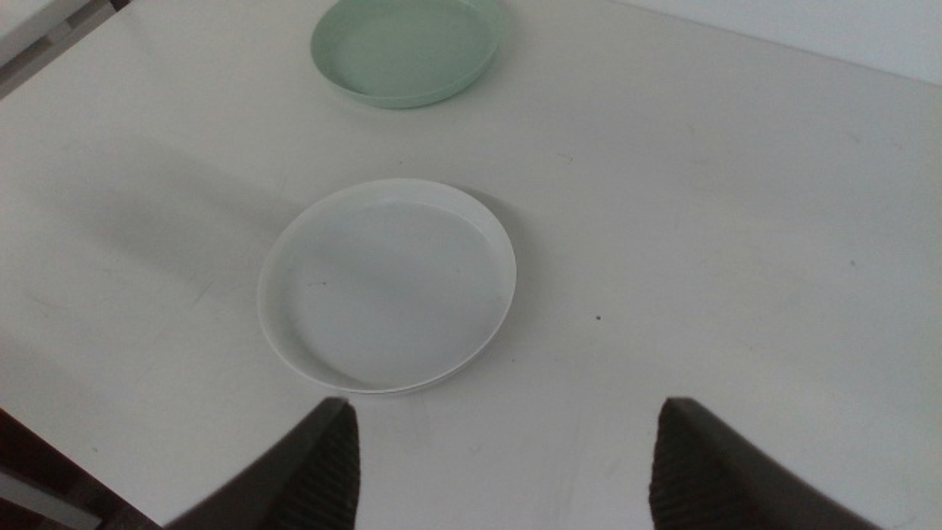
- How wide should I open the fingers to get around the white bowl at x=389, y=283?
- 18.6 cm.
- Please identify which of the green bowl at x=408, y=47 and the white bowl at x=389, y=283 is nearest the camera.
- The white bowl.
